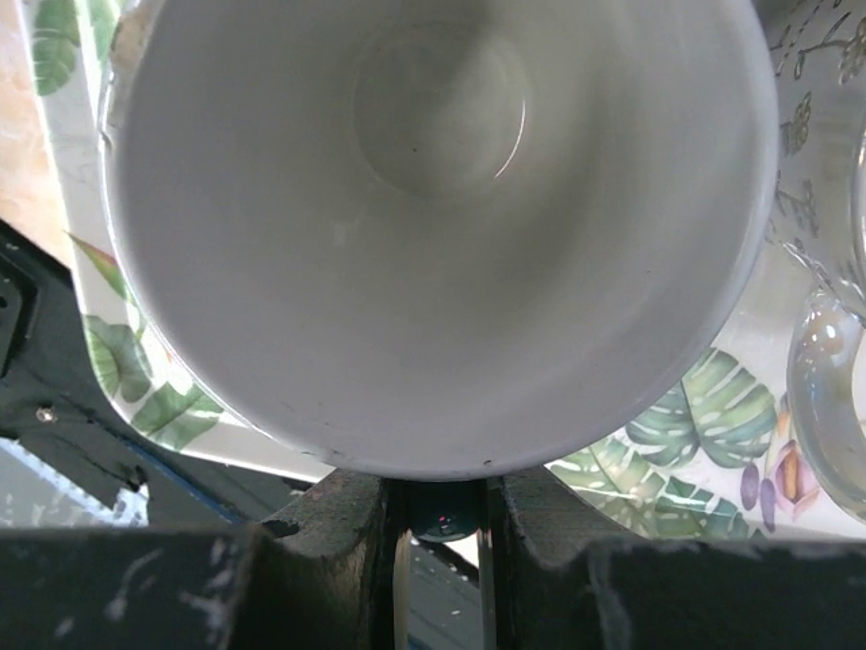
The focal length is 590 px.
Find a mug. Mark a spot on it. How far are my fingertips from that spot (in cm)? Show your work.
Where the fingertips would meet: at (448, 410), depth ≈ 14.9 cm
Mug: at (437, 188), depth ≈ 14.3 cm
Ahead = object depth - fingertip depth = 14.3 - 14.9 = -0.6 cm
Right of the fingertips ≈ -0.3 cm
Down from the fingertips ≈ -5.5 cm
Straight-line distance = √(ahead² + right² + down²) = √((-0.6)² + (-0.3)² + (-5.5)²) = 5.5 cm
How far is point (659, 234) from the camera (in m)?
0.092
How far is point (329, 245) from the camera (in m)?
0.119
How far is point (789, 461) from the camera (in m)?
0.227
